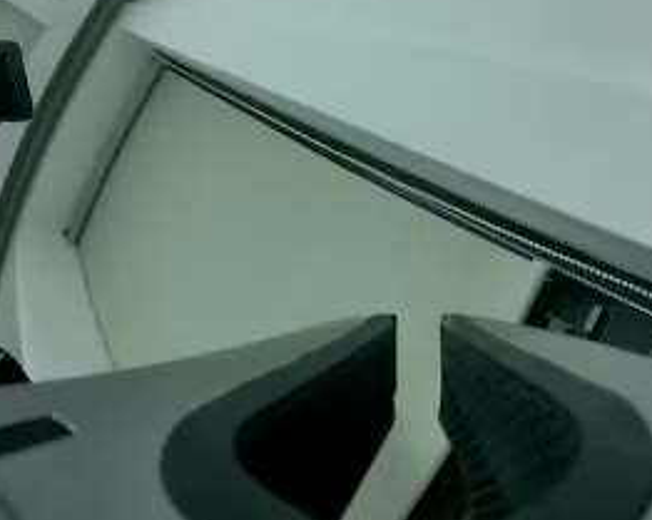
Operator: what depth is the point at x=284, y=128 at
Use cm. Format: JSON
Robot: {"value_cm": 72.7}
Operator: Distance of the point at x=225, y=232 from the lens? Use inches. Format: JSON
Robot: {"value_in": 31.3}
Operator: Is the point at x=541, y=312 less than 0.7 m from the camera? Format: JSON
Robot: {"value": true}
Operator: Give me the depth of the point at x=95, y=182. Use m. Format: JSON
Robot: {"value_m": 1.287}
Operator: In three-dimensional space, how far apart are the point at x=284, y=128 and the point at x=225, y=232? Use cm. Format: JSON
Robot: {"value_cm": 24.5}
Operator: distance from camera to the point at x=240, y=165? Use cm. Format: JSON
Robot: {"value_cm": 80.5}
